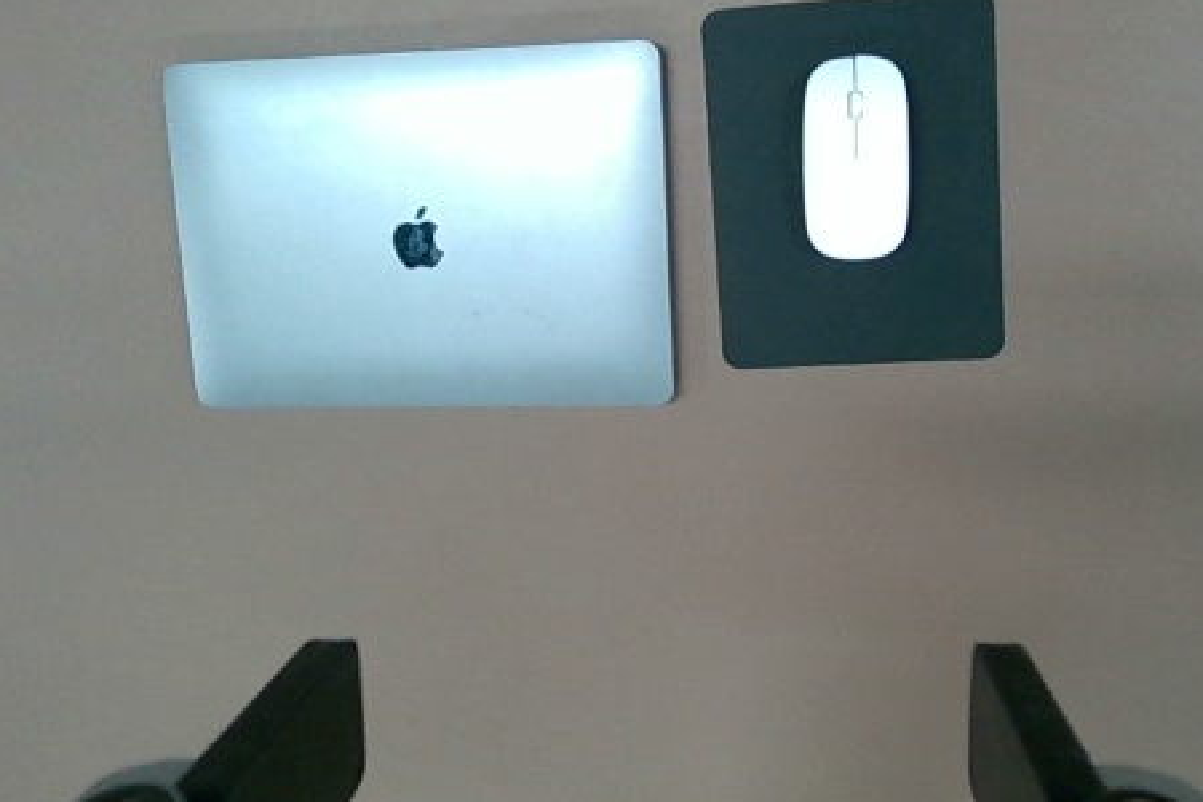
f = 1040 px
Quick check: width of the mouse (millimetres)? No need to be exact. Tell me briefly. Somewhere near 60 millimetres.
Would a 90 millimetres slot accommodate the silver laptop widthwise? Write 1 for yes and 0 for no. 0
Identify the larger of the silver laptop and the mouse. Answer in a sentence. It'd be the silver laptop.
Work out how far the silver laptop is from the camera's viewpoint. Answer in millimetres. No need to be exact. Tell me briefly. Maybe 617 millimetres.
